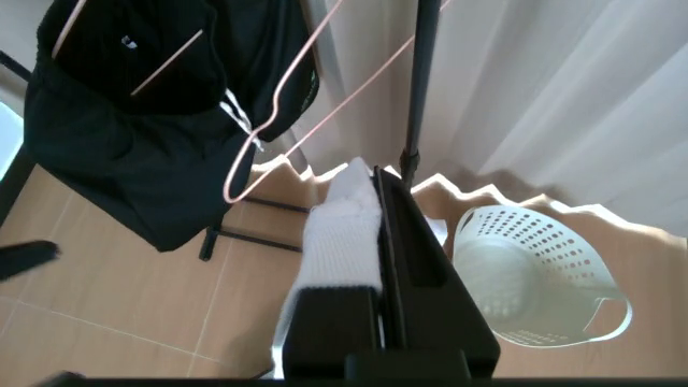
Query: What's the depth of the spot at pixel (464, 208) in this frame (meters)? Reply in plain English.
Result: The camera is separated from the spot at pixel (464, 208) by 1.41m.
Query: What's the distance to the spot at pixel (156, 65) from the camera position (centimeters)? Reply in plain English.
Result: In this image, the depth of the spot at pixel (156, 65) is roughly 51cm.
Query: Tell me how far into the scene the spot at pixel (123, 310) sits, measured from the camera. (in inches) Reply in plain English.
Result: From the viewpoint of this photo, the spot at pixel (123, 310) is 55in away.
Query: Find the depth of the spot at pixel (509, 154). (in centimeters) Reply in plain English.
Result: From where the picture was taken, the spot at pixel (509, 154) is about 106cm away.
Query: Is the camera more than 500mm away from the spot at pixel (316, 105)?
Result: Yes
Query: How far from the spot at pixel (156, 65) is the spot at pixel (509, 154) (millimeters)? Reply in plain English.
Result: The estimated distance from the spot at pixel (156, 65) to the spot at pixel (509, 154) is 951mm.
